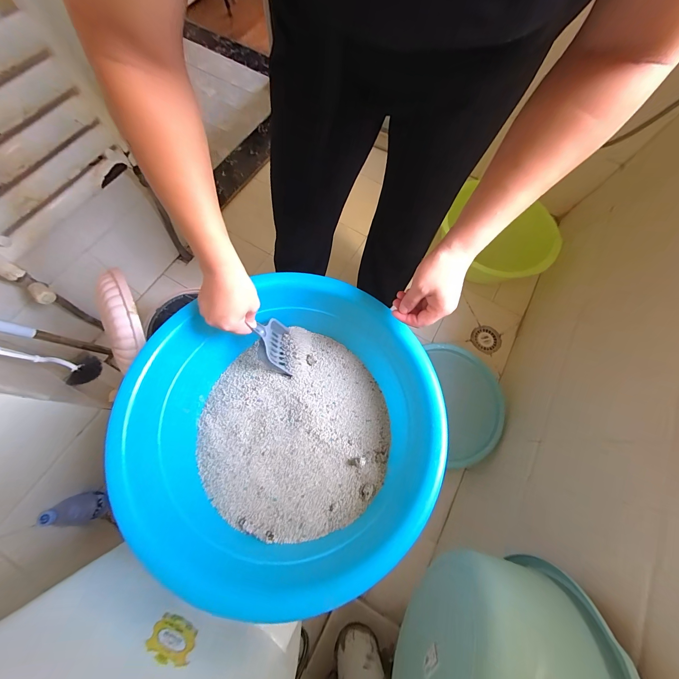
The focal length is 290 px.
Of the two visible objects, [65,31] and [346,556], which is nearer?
[346,556]

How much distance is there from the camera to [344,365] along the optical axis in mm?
577

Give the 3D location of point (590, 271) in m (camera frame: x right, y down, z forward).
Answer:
(0.799, -0.216, 0.922)

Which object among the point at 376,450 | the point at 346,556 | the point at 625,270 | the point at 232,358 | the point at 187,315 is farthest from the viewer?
the point at 625,270

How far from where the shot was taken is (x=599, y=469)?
0.584m

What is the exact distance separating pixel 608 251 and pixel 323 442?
39.01 inches

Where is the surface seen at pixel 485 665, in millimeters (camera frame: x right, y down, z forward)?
(176, 393, 349)

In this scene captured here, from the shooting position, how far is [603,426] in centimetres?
61.5

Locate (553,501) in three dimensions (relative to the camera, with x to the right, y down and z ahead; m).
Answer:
(0.483, 0.364, 0.653)

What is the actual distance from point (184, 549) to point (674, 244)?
104.9 centimetres

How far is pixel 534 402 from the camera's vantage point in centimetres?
84.5

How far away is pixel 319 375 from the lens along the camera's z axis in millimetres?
559

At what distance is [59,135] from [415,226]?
0.808m

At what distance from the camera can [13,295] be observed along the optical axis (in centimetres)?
72.8

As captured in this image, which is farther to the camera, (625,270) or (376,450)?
(625,270)

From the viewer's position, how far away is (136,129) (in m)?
0.282

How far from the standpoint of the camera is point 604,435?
604 millimetres

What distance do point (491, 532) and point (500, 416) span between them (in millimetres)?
318

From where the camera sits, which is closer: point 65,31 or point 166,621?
point 166,621

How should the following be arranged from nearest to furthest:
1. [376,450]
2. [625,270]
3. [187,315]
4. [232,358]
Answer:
[187,315] → [376,450] → [232,358] → [625,270]

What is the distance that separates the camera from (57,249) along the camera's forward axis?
0.741 metres

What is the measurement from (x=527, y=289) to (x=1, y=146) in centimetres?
161.2

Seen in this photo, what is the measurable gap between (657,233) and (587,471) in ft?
1.875
